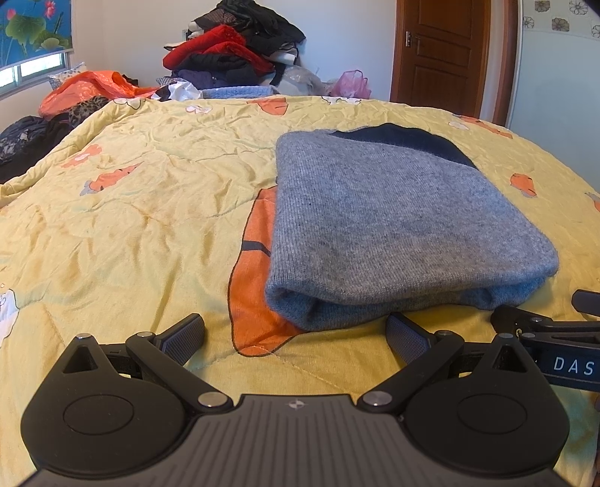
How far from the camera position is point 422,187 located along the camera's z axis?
0.620 feet

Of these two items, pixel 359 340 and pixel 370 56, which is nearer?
pixel 359 340

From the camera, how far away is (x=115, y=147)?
39.1cm

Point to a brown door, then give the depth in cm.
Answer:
(442, 53), 166.3 cm

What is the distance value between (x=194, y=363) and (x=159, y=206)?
0.161 meters

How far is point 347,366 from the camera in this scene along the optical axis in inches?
4.95

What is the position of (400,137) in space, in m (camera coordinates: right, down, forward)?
(0.116, -0.123, 0.277)

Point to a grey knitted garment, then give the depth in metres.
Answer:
[393, 225], 0.168 metres

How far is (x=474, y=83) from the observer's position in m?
1.773

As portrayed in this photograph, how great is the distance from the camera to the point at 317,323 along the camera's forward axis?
0.139 metres

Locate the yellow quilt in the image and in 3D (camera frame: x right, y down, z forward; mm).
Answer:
[131,210], at (-152, -36, 227)

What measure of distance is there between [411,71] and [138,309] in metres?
2.484

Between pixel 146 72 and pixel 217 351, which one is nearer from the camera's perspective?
pixel 217 351

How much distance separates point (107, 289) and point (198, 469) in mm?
158

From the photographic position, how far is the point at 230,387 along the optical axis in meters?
0.118

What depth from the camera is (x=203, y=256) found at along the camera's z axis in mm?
189

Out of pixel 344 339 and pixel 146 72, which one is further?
pixel 146 72

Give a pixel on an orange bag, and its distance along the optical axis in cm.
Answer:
(86, 90), 62.4 cm

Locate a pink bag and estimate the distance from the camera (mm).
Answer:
(350, 84), 1734 mm

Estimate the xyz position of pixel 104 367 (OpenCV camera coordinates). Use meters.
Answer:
(-0.056, 0.035, 0.063)

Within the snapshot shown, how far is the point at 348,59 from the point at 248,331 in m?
2.381

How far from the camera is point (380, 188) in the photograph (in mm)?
189
